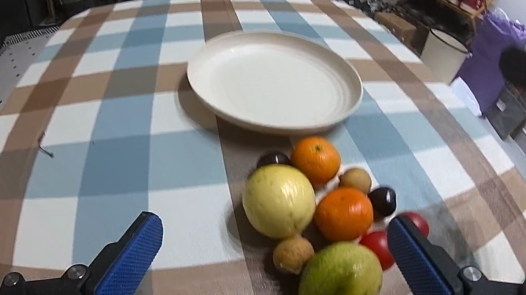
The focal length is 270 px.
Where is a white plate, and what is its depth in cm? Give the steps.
Pixel: (273, 82)
Edges: (187, 69), (362, 94)
Apparent size = sqrt((362 - 187)^2 + (94 - 69)^2) = 177 px
Real size ≈ 19.3 cm
Depth = focal length * real size / apparent size = 270 * 19.3 / 177 = 29.4 cm
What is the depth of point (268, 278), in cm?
16.2
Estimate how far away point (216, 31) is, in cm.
40.2
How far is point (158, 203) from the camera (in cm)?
18.8
